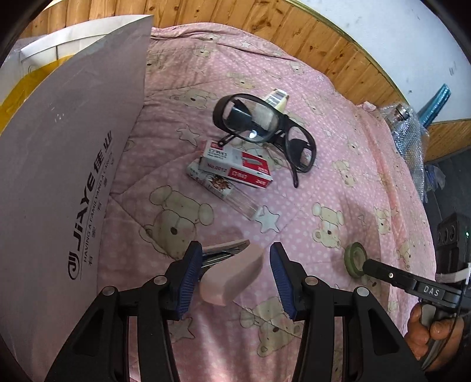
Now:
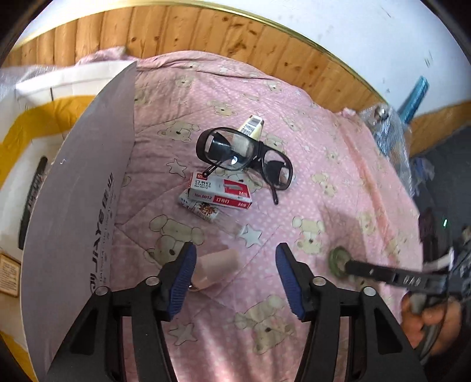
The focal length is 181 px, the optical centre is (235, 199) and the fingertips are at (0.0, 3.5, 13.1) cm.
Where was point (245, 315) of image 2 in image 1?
[253, 312]
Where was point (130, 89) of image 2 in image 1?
[143, 45]
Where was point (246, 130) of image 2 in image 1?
[270, 101]
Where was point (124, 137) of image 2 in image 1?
[131, 97]
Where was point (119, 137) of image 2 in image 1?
[126, 95]
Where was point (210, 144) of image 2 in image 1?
[230, 111]
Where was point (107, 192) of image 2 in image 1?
[103, 154]
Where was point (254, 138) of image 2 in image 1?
[279, 110]
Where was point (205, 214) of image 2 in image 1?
[217, 189]
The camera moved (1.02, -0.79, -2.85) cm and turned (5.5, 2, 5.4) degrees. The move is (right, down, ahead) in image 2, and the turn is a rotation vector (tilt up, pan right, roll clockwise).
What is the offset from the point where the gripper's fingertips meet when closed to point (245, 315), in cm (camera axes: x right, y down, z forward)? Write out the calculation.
Same point in image 1: (253, 312)
Lens distortion: too large to triangulate
Estimated depth ≈ 15.0 cm
Right of the camera ≈ 1.0 cm
Down from the camera ≈ 11.4 cm
Offset = (right, down, depth) - fingertips = (1.0, 11.4, 15.0) - (0.0, 3.5, 13.1) = (1.0, 7.9, 1.9) cm
If I closed now, would that point be between the fingertips? no
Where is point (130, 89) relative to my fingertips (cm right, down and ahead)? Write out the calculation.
Same point in image 1: (143, 45)
Lens distortion: too large to triangulate
Estimated depth ≈ 14.4 cm
Right of the camera ≈ -11.3 cm
Down from the camera ≈ -11.9 cm
Offset = (right, down, depth) - fingertips = (-11.3, -11.9, 14.4) - (0.0, 3.5, 13.1) = (-11.3, -15.4, 1.3) cm
If I closed now, would that point be between the fingertips? no
